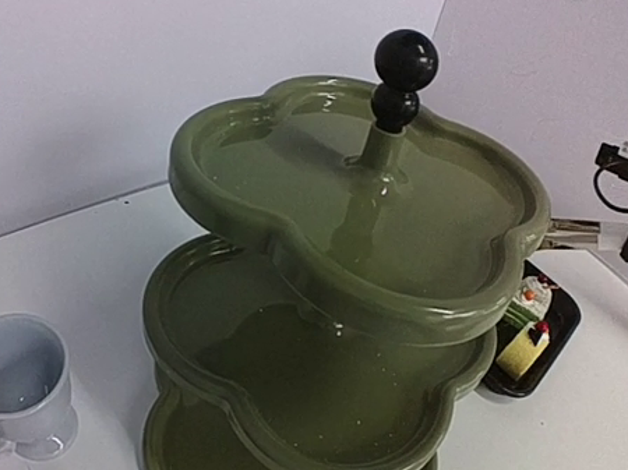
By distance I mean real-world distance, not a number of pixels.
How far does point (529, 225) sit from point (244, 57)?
0.491 metres

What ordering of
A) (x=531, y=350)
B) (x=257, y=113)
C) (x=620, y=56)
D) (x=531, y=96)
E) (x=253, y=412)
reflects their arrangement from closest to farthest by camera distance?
1. (x=253, y=412)
2. (x=257, y=113)
3. (x=531, y=350)
4. (x=620, y=56)
5. (x=531, y=96)

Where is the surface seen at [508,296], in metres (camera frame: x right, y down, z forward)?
(0.079, 0.024, 0.181)

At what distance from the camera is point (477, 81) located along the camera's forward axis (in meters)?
0.864

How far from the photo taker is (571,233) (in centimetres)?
47.9

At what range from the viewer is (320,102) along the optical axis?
0.296m

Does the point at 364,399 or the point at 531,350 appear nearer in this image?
the point at 364,399

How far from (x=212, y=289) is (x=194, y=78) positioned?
354 millimetres

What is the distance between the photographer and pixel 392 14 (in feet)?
2.457

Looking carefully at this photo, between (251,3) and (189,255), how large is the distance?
38.7cm

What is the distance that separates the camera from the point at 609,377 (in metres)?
0.522

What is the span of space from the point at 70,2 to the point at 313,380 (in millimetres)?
423

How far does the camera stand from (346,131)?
0.281m

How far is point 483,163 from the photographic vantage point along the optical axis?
0.277 meters

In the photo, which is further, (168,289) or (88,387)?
(88,387)

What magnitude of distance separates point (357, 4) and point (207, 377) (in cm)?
62.9

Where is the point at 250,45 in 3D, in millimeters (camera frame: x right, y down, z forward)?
(-81, -254, 596)

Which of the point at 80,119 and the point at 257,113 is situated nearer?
the point at 257,113

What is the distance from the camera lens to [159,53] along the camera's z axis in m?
0.510

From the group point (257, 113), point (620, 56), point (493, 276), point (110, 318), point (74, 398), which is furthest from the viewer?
point (620, 56)

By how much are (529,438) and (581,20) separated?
2.186ft

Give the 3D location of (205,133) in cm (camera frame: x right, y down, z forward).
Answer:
(-5.4, -5.2, 23.3)

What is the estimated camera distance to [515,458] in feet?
1.332
